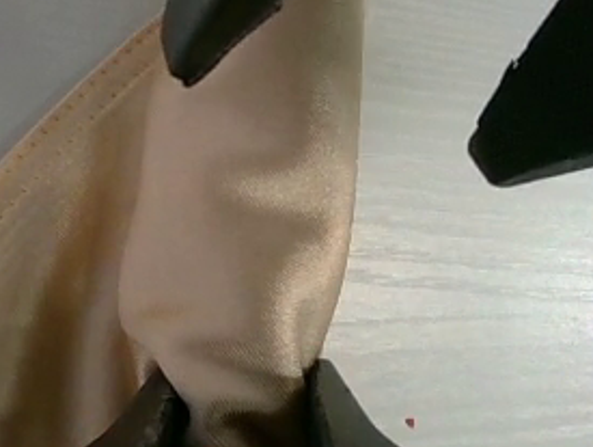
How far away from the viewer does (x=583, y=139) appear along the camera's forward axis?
12.0cm

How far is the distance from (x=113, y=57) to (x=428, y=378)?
8.8cm

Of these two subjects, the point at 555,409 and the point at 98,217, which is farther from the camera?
the point at 555,409

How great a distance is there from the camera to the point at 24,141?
5.85 inches

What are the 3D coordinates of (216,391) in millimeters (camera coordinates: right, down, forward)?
(-12, 26, 127)

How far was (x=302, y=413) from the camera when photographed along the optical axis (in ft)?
0.434

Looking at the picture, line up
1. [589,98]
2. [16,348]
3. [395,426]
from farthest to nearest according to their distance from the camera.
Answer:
1. [395,426]
2. [16,348]
3. [589,98]

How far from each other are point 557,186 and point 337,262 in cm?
7.5

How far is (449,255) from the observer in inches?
7.08

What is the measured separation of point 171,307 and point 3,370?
0.111 ft

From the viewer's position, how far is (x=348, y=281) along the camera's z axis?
0.557 ft

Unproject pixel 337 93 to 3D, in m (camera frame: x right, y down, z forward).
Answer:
(0.007, -0.022, 0.145)

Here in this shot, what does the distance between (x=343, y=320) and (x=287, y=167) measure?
0.043m

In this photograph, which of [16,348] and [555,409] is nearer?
[16,348]

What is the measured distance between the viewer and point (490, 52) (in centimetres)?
19.5

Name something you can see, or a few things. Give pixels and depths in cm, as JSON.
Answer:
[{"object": "cloth", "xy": [249, 232], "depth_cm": 13.2}]

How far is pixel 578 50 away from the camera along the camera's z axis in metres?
0.125

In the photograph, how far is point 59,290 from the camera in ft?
0.478
